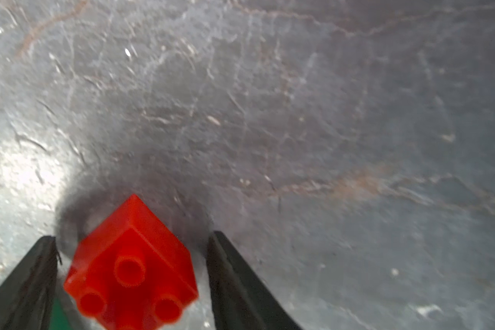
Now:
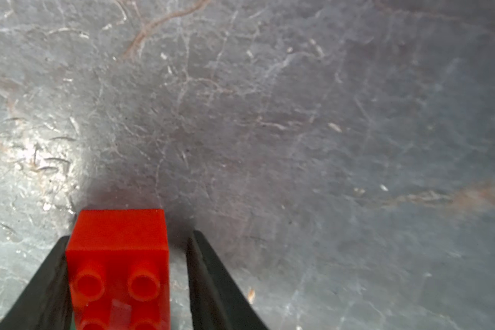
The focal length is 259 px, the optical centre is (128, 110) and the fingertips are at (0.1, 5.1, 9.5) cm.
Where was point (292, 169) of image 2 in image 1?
[180, 162]
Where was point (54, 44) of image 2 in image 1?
out of view
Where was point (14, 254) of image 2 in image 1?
out of view
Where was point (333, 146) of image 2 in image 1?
[214, 138]
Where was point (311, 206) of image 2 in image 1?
[202, 197]
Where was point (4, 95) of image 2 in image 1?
out of view
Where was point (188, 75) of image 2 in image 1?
[75, 74]
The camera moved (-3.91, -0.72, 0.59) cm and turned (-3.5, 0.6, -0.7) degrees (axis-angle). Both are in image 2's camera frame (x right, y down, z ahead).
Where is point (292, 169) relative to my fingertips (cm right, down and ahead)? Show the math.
Same point in image 1: (180, 162)
Lens distortion: small
Without the rotation = (180, 162) rotated by (3.5, -0.6, 0.7) degrees = (176, 146)
Disparity in x = 176 − 292 = -116 px
Pixels from centre = 176 − 128 = 48 px
Depth = (focal length × move right − pixels from centre × move ahead) ÷ disparity = (259 × (-3.91) − 48 × 0.59) ÷ (-116) = (-1012.69 − 28.32) ÷ (-116) = -1041.01 ÷ (-116) = 9.0 cm
Right of the camera = (x − centre x) × depth ÷ focal length = (292 − 128) × 9.0 ÷ 259 = 5.7 cm
Down from the camera = (y − centre y) × depth ÷ focal length = (169 − 110) × 9.0 ÷ 259 = 2.1 cm
Offset = (right, down, depth) − fingertips = (5.7, 2.1, 9.0) − (0.1, 5.1, 9.5) = (5.6, -3.0, -0.5) cm
If I closed now, would that point be between the fingertips? no
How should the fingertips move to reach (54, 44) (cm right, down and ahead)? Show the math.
Same point in image 1: out of view, so can't triangulate
Depth ≈ 8.5 cm
Right of the camera ≈ -2.4 cm
Down from the camera ≈ -2.0 cm
Offset = (right, down, depth) − fingertips = (-2.4, -2.0, 8.5) − (0.1, 5.1, 9.5) = (-2.5, -7.1, -1.0) cm
If I closed now, would that point be between the fingertips? no
